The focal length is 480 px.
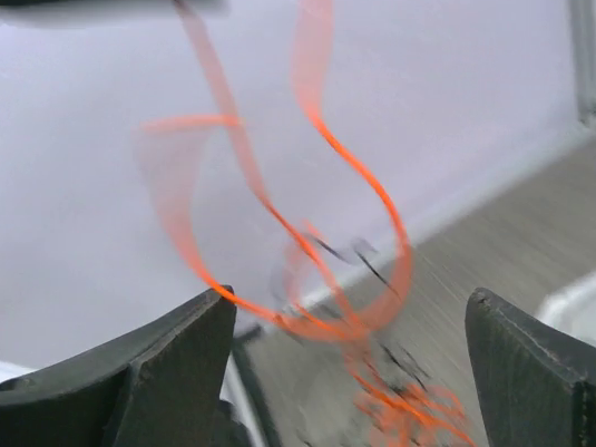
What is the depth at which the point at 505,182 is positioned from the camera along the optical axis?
0.715 m

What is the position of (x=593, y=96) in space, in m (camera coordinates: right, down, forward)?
(0.510, -0.221, 0.781)

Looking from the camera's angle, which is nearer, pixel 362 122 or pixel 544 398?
pixel 544 398

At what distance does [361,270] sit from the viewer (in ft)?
2.276

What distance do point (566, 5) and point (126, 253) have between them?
75.1cm

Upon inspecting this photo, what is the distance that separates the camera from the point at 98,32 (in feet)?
1.823

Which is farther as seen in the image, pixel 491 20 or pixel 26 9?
pixel 491 20

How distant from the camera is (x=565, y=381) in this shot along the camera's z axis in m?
0.073

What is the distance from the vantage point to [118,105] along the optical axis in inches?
23.23

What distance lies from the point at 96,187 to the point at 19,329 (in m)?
0.217

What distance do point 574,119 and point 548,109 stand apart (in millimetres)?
69

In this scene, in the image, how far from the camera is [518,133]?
78.5 centimetres

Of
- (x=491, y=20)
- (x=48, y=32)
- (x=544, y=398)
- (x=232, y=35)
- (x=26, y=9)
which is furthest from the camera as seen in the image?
(x=491, y=20)

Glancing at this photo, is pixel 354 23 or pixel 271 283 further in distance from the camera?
pixel 271 283

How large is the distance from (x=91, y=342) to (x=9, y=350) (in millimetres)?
95

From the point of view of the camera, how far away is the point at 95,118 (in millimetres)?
588

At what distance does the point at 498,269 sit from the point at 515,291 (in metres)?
0.048

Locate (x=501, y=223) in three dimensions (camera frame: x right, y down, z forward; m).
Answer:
(0.285, 0.000, 0.643)

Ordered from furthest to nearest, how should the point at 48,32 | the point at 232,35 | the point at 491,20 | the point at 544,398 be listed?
1. the point at 491,20
2. the point at 232,35
3. the point at 48,32
4. the point at 544,398

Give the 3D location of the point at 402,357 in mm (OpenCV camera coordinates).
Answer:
(121, 154, 538)

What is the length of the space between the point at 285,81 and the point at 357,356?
1.178 ft

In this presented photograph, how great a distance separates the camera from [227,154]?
652 mm

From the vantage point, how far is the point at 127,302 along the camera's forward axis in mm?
692
